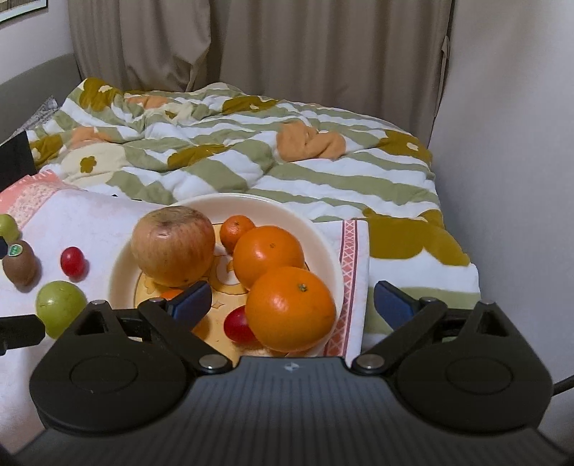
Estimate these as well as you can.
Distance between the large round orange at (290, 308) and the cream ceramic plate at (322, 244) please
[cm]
I get 9.2 cm.
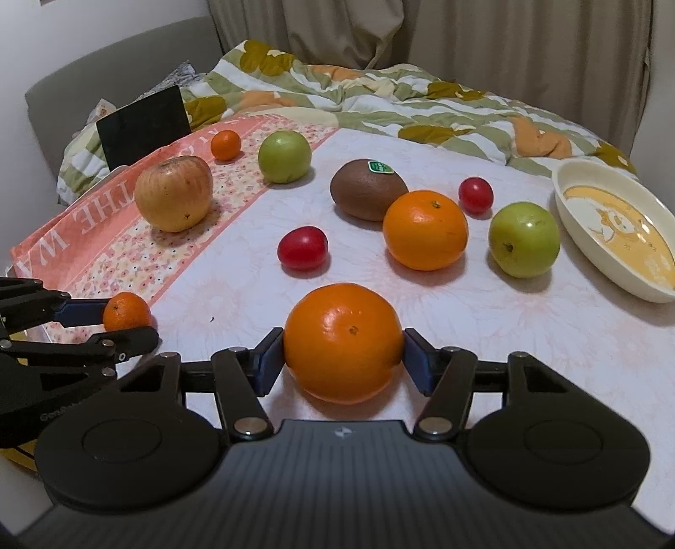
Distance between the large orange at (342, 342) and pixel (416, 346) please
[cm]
I get 3.0 cm.
